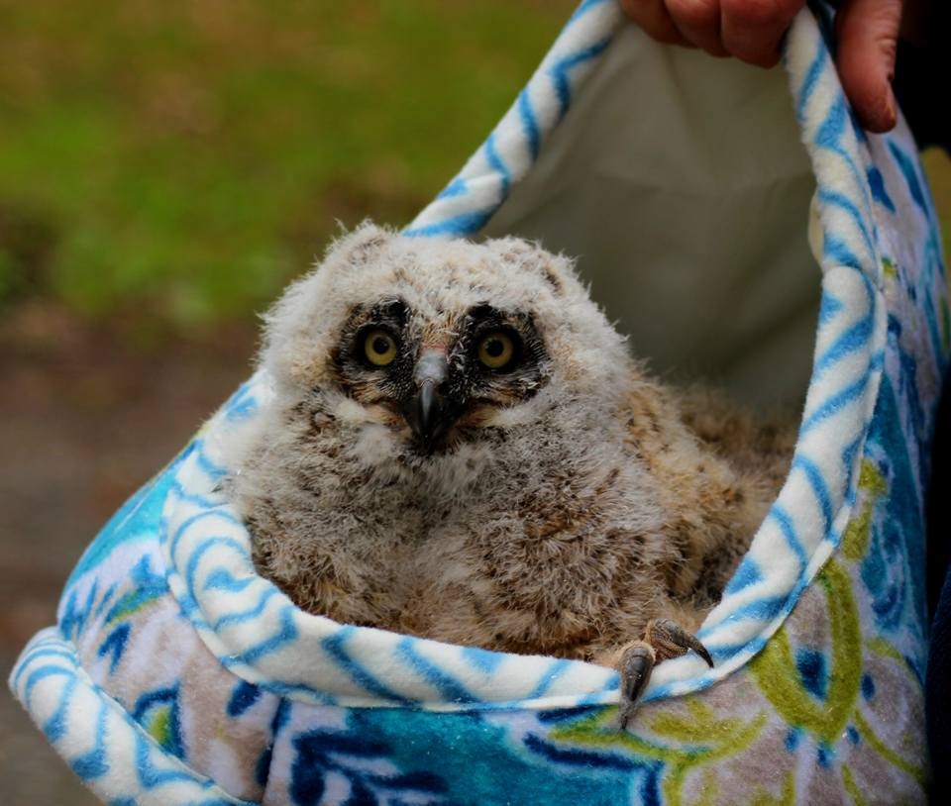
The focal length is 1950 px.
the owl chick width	13.5 cm.
